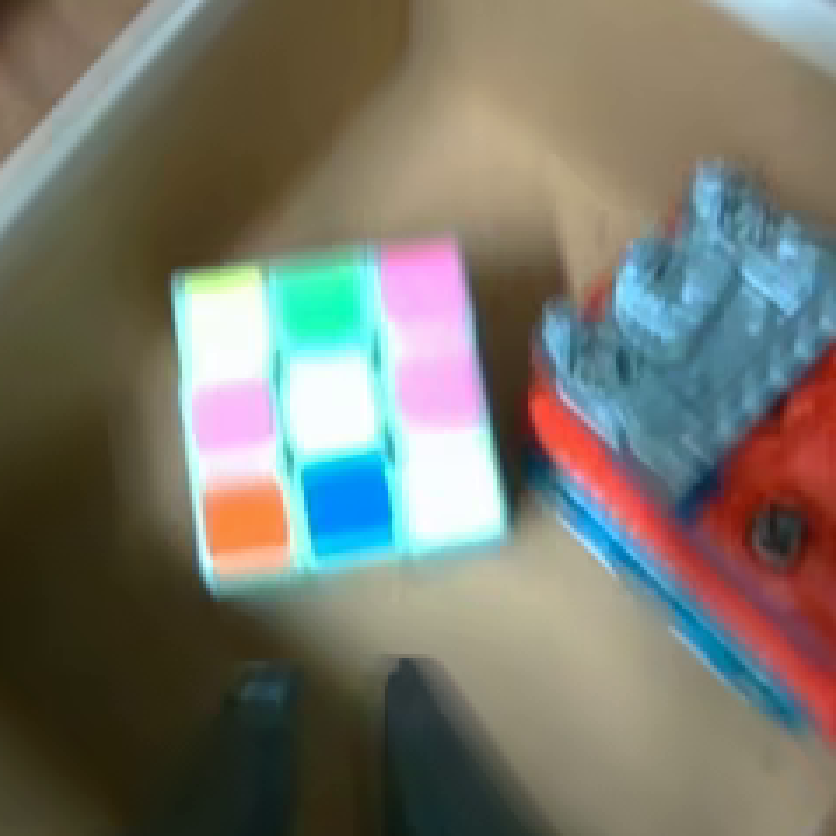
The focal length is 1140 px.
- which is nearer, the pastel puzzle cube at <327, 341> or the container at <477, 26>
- the pastel puzzle cube
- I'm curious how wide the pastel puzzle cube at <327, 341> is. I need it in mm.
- 55 mm
